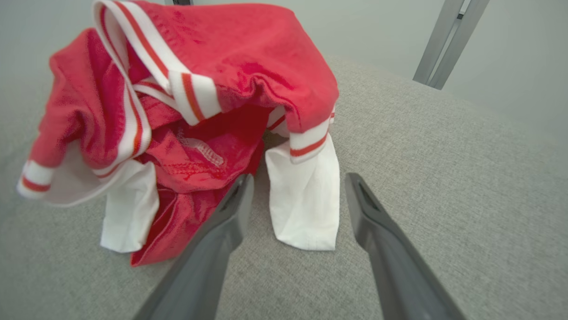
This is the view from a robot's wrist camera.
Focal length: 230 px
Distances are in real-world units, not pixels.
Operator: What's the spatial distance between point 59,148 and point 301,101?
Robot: Approx. 10.0 centimeters
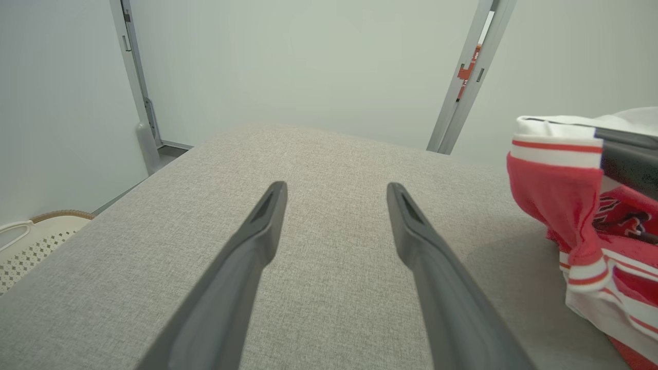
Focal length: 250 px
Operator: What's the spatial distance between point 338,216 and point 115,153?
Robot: Approx. 65.2 centimeters
